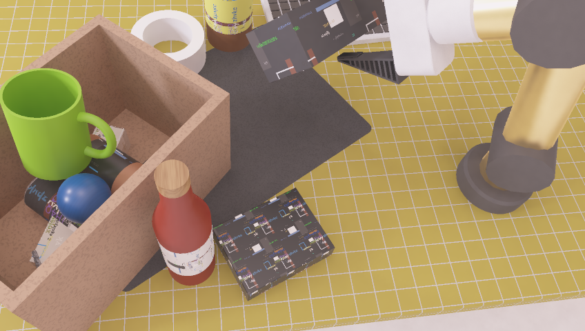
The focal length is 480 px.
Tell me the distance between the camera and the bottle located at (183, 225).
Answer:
Its depth is about 46.5 centimeters.
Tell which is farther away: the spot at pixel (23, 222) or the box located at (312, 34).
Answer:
The farther one is the spot at pixel (23, 222).
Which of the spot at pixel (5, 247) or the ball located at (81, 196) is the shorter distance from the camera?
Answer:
The ball located at (81, 196) is the nearer one.
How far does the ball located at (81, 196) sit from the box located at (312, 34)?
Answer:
Best guess: 30.3 centimeters.
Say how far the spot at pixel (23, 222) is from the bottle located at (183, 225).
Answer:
That's roughly 28.4 centimeters.
